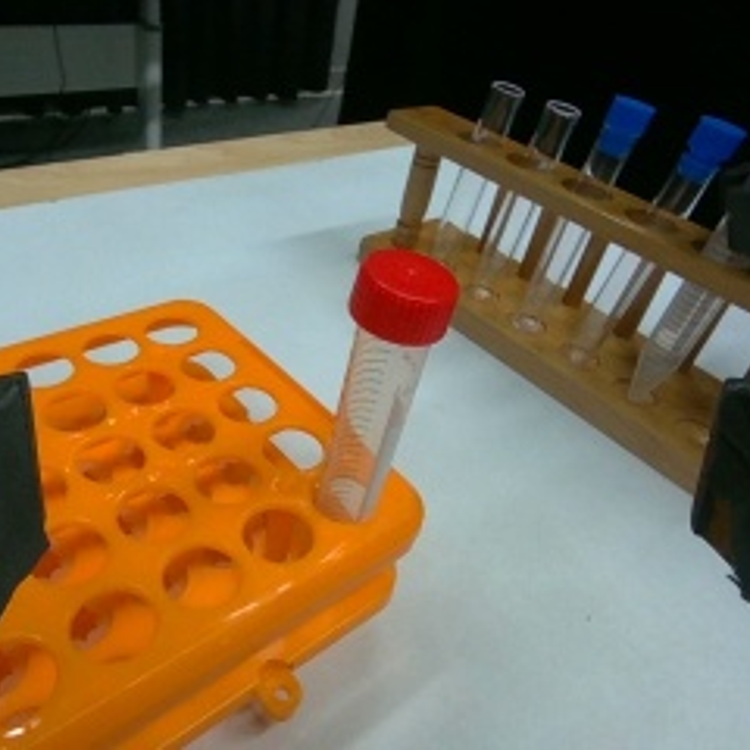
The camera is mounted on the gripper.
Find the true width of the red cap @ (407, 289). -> Approximately 1.9cm.
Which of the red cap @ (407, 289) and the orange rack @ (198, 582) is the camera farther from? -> The orange rack.
